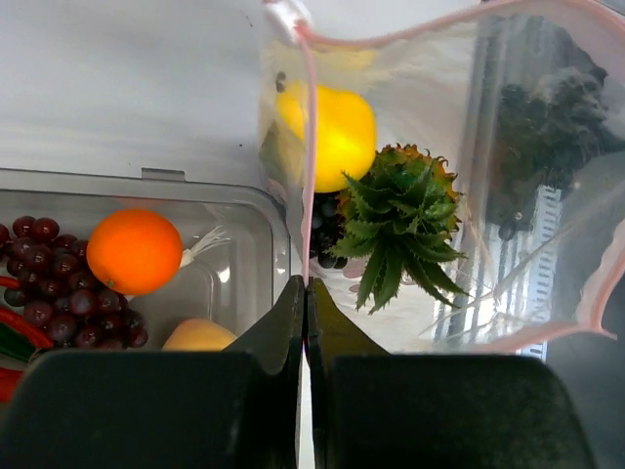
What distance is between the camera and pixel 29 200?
35.3 centimetres

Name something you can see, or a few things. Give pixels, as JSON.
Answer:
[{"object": "pink zipper", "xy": [312, 146]}, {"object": "toy pineapple", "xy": [400, 209]}]

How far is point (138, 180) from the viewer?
0.993ft

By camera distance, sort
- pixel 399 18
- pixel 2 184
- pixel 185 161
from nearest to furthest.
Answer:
pixel 2 184 → pixel 185 161 → pixel 399 18

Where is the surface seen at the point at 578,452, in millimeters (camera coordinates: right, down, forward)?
(21, 17, 30)

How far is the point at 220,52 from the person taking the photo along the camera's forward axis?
16.72 inches

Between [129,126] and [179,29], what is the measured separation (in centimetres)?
12.4

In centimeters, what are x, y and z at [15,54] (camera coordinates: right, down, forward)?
(-29.2, -18.0, 36.9)

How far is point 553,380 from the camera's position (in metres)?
0.03

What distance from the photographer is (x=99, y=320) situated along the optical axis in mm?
321

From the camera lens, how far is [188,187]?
0.31 meters

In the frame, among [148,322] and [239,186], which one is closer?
[239,186]

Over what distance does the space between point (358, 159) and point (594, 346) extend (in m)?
0.48

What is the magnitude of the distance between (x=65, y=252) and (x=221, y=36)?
0.28m

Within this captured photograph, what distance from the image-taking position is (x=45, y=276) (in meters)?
0.32

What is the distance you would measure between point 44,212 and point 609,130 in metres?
0.56

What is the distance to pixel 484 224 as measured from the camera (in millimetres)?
493

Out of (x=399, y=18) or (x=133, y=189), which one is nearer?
(x=133, y=189)
